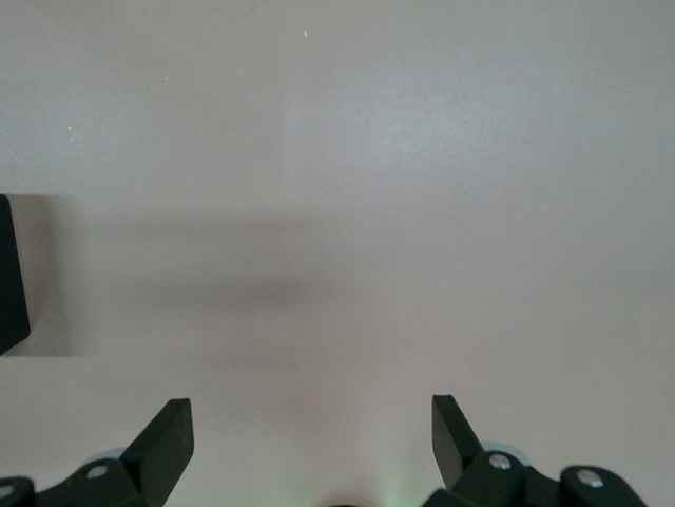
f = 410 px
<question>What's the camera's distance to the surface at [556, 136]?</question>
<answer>55.8 centimetres.</answer>
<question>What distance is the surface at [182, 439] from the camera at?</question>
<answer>14.4 centimetres.</answer>
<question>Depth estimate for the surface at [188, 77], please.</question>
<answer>55.1 centimetres.</answer>
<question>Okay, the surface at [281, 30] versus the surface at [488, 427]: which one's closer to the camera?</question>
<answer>The surface at [281, 30].</answer>
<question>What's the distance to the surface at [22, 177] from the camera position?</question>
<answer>58.1 centimetres.</answer>
